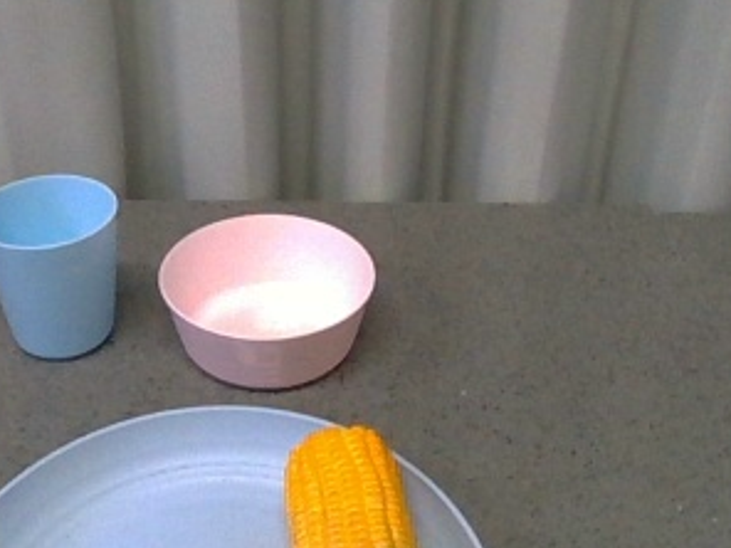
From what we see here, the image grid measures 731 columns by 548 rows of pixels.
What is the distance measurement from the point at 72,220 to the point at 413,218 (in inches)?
9.40

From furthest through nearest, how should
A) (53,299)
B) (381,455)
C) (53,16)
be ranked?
1. (53,16)
2. (53,299)
3. (381,455)

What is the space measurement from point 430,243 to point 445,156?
0.096 m

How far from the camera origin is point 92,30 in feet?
2.087

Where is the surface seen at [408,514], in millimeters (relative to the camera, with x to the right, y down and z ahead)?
(17, 96, 403)

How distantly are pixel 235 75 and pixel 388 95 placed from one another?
105 millimetres

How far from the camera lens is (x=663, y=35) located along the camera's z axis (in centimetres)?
67.7

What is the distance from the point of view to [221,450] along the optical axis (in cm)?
46.5

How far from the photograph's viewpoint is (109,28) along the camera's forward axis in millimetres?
646

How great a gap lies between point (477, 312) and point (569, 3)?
0.211 metres

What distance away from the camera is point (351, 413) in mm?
513

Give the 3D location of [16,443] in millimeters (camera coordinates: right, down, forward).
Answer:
(-175, 85, 486)

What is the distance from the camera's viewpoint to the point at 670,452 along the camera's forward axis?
0.499 m

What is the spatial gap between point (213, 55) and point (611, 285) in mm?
296

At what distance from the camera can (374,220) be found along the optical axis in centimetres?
67.8

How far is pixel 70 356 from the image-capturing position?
538 mm

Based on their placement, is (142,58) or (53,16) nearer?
(53,16)

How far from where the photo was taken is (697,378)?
0.548 metres

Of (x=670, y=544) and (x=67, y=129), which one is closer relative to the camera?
(x=670, y=544)

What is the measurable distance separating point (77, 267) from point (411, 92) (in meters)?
0.281

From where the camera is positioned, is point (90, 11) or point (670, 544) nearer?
point (670, 544)

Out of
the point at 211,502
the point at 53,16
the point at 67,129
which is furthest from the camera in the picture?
the point at 67,129

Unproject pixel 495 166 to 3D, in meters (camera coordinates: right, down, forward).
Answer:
(0.091, -0.077, 0.708)
